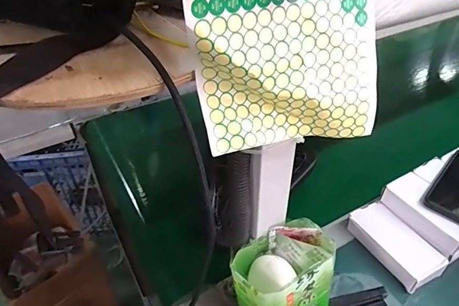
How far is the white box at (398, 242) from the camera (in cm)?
51.0
